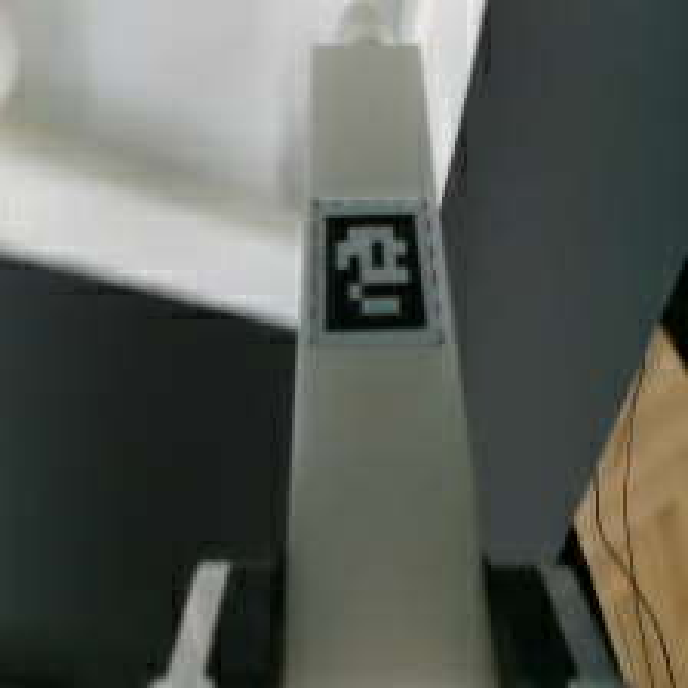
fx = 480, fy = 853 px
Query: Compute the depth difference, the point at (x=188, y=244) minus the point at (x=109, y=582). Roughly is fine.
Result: -12 cm.
